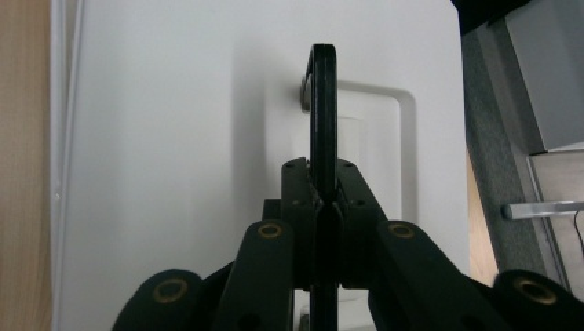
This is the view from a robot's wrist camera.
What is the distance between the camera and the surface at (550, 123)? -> 1.49 metres
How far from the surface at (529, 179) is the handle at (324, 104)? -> 1.86 metres
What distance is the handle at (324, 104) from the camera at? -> 0.09 metres
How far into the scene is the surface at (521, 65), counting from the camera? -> 1.59 metres
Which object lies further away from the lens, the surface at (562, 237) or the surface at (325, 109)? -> the surface at (562, 237)
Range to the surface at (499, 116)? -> 1.53 metres
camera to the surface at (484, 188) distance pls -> 1.37 metres
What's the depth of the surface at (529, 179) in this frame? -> 1.50 metres
